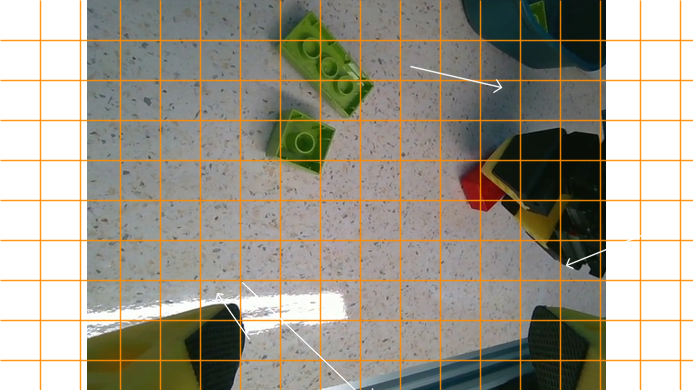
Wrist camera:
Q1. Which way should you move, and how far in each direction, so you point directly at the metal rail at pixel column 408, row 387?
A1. Right by 2.2 centimeters / down by 24.3 centimeters.

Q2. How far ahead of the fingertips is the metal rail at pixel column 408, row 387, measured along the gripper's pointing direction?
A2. Around 14.8 centimeters.

